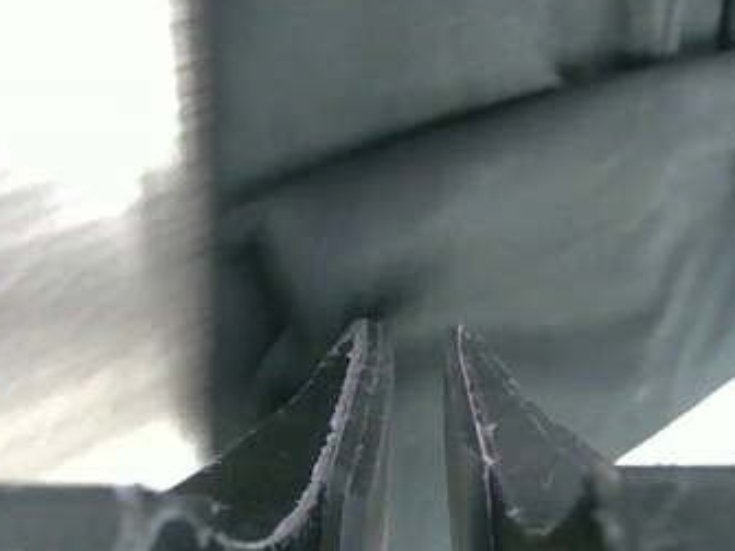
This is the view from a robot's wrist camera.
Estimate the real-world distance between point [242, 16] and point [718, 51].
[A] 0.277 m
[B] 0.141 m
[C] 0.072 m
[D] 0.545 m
[B] 0.141 m
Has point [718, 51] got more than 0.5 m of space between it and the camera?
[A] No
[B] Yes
[A] No
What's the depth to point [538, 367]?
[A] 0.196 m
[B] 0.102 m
[A] 0.196 m
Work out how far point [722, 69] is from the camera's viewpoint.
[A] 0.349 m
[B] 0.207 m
[B] 0.207 m
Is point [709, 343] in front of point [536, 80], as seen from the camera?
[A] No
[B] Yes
[A] No
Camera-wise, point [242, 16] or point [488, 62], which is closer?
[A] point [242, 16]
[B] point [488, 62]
[A] point [242, 16]
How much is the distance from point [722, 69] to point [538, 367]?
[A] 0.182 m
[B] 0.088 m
[B] 0.088 m
